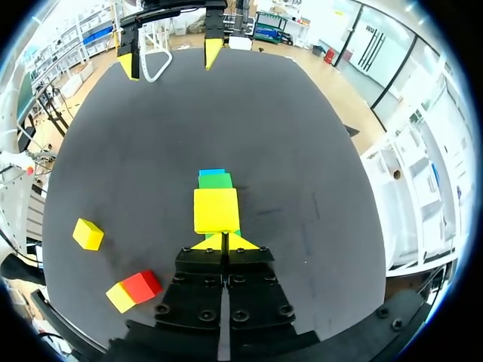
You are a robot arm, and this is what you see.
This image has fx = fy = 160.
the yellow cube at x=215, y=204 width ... 2.9 centimetres
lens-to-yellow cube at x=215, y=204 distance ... 10.5 centimetres
